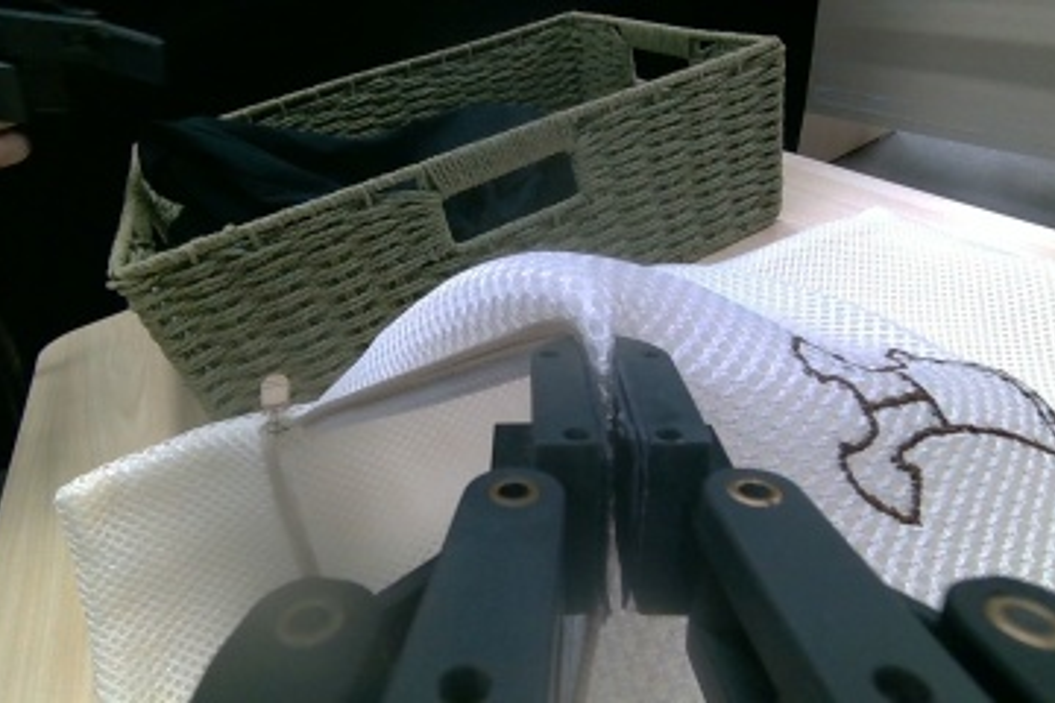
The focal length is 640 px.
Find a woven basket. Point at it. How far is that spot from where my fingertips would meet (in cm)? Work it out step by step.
Where the fingertips would meet: at (588, 388), depth ≈ 11.2 cm
Woven basket: at (268, 300), depth ≈ 31.1 cm
Forward = object depth - fingertip depth = 31.1 - 11.2 = 19.9 cm
Right of the fingertips ≈ -14.1 cm
Down from the fingertips ≈ -3.1 cm
Total distance = √(forward² + right² + down²) = √(19.9² + (-14.1)² + (-3.1)²) = 24.6 cm
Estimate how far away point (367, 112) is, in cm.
52.1
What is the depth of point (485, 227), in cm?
36.4
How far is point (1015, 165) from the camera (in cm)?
131.0
